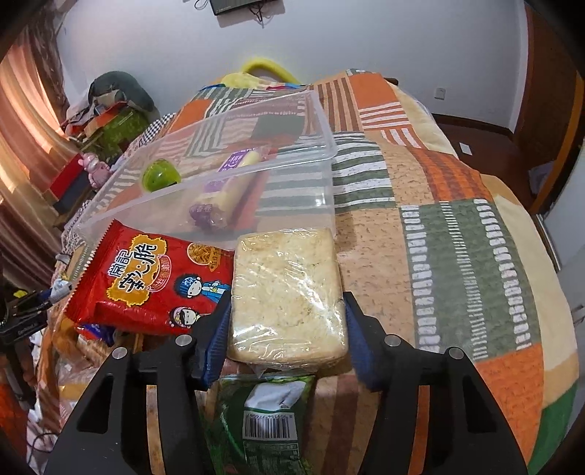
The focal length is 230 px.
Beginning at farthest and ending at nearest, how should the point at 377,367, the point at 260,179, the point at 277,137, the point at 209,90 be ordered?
the point at 209,90 → the point at 277,137 → the point at 260,179 → the point at 377,367

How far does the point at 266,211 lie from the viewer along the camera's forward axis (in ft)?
0.476

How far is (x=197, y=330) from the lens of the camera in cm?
8.3

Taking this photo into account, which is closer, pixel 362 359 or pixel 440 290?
pixel 362 359

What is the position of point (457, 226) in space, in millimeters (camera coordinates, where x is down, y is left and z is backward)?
(-13, -129, -134)

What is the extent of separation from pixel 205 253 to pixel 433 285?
0.519ft

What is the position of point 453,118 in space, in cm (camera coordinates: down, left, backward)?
(-96.5, -130.5, -119.0)

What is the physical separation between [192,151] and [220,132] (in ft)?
0.162

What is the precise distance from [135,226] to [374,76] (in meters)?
0.631

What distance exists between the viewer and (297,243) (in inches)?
4.84

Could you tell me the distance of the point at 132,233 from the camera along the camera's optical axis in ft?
0.478

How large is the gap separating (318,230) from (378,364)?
0.080 meters

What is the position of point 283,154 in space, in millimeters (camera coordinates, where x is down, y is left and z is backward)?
(-107, 3, -260)

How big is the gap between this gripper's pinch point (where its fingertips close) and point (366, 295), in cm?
5.0

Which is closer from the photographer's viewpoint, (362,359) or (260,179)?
(362,359)

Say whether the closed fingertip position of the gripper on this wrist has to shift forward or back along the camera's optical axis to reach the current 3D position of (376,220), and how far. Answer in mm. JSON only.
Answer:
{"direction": "forward", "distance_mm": 34}

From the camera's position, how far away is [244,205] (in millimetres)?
139

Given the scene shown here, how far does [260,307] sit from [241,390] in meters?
0.045

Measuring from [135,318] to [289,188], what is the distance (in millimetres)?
117

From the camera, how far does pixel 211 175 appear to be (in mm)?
124

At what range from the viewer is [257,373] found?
10.1 cm

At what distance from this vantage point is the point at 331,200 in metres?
0.137

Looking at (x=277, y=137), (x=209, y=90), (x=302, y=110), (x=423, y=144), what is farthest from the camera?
(x=209, y=90)

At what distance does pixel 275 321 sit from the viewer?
0.100 m

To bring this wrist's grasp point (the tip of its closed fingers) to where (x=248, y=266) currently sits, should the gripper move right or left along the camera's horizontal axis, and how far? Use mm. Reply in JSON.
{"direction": "left", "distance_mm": 21}

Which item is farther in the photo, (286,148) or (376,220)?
(286,148)

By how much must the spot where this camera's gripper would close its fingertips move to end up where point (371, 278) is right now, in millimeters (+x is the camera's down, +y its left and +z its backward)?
(-13, -55, -12)
